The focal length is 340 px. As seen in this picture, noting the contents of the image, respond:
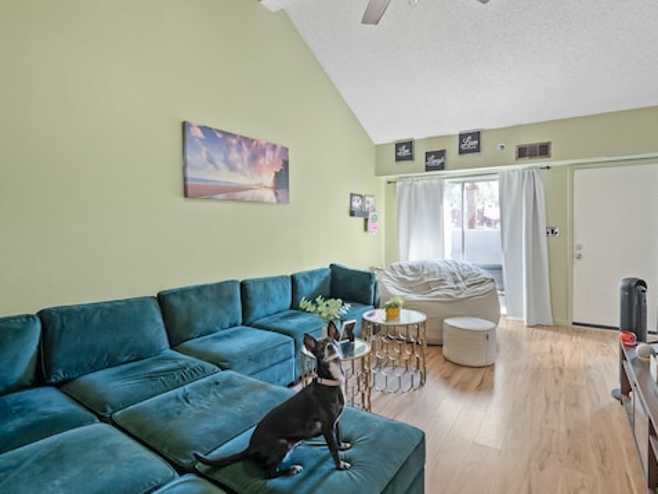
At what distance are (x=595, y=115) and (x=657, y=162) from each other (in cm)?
86

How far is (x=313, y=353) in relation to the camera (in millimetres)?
1255

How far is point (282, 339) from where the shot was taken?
2.74 meters

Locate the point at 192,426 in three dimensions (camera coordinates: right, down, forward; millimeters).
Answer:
(-573, 770, 1552)

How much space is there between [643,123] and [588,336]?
98.1 inches

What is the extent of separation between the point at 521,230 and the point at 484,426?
297 cm

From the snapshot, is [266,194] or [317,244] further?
[317,244]

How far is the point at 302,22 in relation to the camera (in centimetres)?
371

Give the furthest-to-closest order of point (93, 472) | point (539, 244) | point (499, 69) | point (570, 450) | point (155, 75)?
point (539, 244)
point (499, 69)
point (155, 75)
point (570, 450)
point (93, 472)

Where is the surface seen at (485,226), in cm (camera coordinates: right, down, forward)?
(238, -32, 488)

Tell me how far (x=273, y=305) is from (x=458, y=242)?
3133 millimetres

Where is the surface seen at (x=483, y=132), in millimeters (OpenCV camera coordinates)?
(2172, -1607, 4485)

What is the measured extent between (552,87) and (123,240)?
14.5 ft

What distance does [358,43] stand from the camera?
368 cm

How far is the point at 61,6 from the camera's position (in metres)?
2.18

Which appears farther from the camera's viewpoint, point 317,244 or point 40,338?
point 317,244

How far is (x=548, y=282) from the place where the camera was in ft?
13.7

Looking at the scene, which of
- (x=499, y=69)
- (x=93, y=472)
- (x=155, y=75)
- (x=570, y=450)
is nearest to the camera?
(x=93, y=472)

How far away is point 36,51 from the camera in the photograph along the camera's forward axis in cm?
210

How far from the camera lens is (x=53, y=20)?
7.06 ft

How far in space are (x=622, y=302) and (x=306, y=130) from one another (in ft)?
11.4

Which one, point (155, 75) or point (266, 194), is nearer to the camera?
point (155, 75)

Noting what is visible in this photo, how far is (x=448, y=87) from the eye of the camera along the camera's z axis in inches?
154
